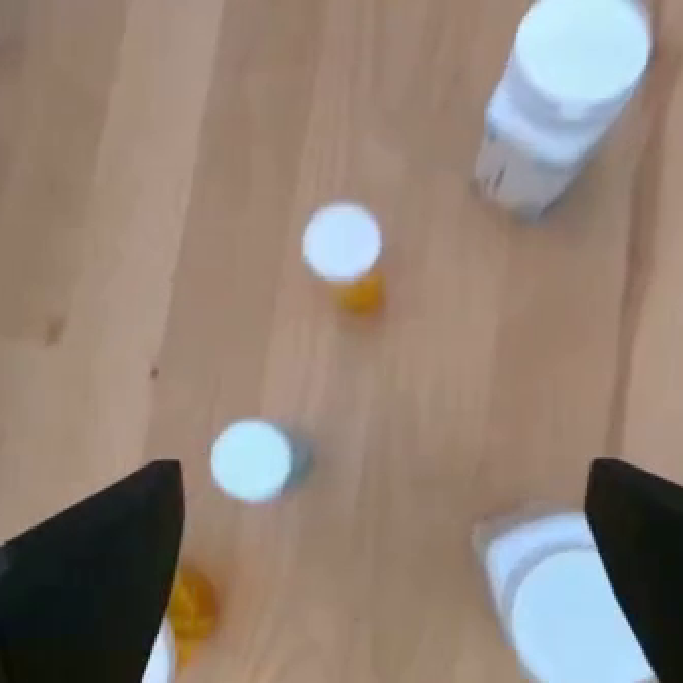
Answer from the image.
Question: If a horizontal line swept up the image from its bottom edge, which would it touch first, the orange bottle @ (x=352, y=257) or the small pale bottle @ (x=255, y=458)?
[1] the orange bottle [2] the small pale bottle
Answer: 2

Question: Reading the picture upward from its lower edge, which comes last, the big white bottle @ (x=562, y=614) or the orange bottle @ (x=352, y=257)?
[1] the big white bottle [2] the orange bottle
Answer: 2

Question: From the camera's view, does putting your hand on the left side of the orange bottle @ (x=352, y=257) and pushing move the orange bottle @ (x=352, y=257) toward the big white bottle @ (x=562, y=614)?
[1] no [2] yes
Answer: 2

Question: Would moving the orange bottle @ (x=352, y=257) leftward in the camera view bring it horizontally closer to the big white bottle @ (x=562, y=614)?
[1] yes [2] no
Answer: 2

